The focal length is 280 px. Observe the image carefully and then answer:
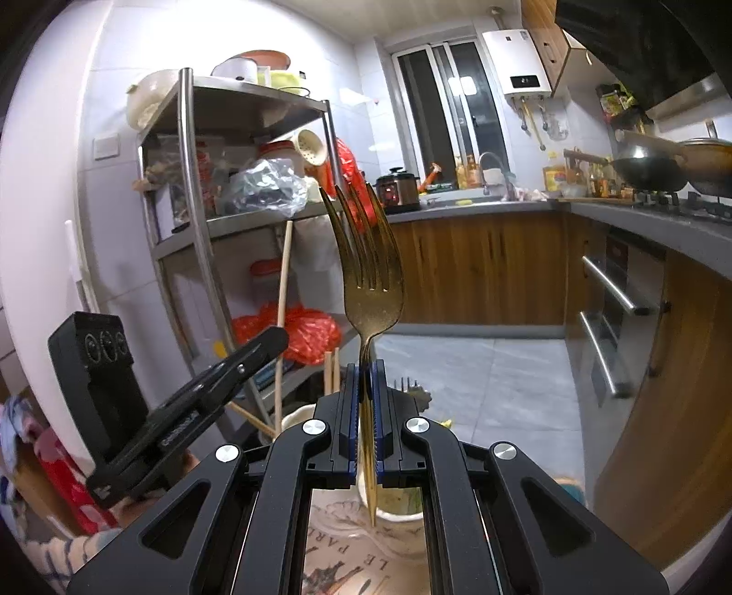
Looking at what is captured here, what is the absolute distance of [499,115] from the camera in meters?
1.570

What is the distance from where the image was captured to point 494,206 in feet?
4.262

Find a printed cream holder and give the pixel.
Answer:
(352, 549)

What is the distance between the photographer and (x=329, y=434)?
0.253ft

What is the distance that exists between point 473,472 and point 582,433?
1102mm

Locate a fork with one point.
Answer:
[368,261]

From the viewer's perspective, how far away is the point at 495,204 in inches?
50.91

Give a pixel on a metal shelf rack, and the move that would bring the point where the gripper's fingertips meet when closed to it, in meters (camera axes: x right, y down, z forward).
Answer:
[192, 183], offset (-0.355, -0.280, 0.329)

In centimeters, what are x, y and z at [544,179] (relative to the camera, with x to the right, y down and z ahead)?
(119.4, -83.3, 148.8)

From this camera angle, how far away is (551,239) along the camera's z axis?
1.217 metres

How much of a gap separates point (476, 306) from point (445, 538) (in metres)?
1.647

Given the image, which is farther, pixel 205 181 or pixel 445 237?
pixel 445 237

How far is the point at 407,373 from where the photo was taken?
4.757 ft

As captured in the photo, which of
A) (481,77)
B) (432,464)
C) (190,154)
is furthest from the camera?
(481,77)

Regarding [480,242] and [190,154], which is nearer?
[190,154]

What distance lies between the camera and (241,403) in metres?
0.628

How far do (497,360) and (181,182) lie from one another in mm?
1544

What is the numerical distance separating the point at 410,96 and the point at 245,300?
205.7 centimetres

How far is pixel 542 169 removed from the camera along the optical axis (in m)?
1.489

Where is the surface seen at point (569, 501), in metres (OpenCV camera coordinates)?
(0.049, 0.048, 0.042)
